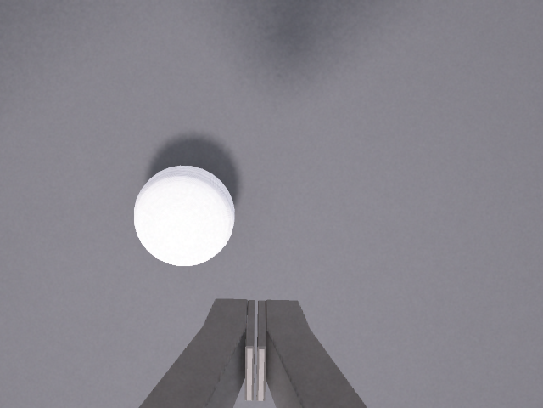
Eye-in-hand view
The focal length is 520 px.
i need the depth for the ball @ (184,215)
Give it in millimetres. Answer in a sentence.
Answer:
The depth of the ball @ (184,215) is 266 millimetres.
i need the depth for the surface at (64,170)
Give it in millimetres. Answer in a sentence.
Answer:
The depth of the surface at (64,170) is 315 millimetres.
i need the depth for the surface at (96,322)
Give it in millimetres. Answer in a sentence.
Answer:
The depth of the surface at (96,322) is 343 millimetres.
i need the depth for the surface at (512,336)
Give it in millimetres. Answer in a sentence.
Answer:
The depth of the surface at (512,336) is 351 millimetres.
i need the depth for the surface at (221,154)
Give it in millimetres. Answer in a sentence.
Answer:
The depth of the surface at (221,154) is 314 millimetres.
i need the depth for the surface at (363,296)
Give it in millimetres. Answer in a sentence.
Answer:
The depth of the surface at (363,296) is 341 millimetres.
